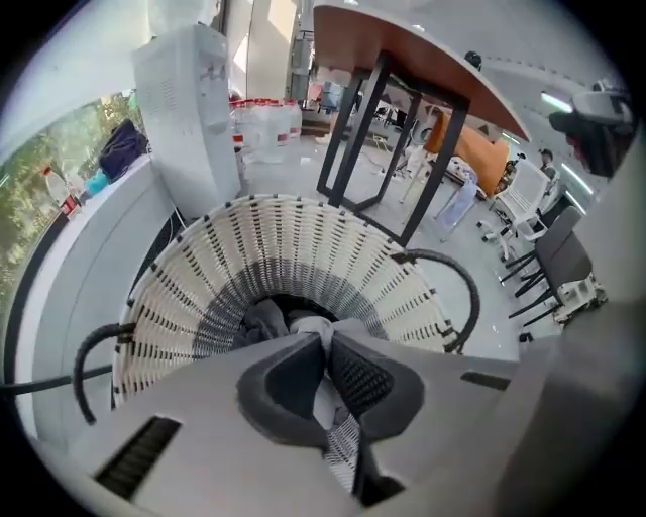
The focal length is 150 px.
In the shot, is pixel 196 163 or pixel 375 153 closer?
pixel 196 163

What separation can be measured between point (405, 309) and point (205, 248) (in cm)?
31.5

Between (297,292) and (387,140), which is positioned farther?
(387,140)

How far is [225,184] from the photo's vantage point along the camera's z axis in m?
0.63

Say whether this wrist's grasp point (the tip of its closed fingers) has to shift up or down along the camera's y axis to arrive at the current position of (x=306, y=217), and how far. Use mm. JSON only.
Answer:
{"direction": "up", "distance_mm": 124}

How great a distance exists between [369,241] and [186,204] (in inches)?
34.15

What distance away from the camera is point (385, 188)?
935mm

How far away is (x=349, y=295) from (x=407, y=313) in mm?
131

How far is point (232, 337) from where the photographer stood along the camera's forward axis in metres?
0.30

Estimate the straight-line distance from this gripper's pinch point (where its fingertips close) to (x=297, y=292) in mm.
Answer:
299

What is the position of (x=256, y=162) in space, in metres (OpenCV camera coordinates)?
(-0.587, -0.853, 1.130)

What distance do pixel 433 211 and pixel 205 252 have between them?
157.5 cm

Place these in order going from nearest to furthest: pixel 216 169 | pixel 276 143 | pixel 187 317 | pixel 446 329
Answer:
pixel 446 329 → pixel 187 317 → pixel 216 169 → pixel 276 143

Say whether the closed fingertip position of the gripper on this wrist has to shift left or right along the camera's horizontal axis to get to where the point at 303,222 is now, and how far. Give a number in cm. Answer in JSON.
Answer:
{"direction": "left", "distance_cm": 4.4}

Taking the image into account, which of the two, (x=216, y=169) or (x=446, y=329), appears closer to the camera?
(x=446, y=329)

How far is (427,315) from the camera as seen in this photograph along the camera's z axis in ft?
0.57

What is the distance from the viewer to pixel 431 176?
1.588 ft

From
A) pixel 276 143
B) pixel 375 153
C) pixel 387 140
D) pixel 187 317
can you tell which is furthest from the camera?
pixel 387 140

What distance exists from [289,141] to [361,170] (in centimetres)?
73.0

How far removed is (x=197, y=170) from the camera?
464mm

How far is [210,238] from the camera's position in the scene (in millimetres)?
195

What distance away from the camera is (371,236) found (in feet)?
0.72

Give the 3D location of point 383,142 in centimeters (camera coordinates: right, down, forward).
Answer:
(100.2, -199.8, 212.7)

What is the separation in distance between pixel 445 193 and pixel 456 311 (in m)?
1.75

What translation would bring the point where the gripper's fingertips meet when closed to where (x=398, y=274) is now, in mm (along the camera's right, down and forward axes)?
(101, -32, 102)

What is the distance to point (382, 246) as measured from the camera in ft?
0.71

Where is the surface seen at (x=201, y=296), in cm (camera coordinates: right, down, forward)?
(-20.3, 6.1, 20.8)
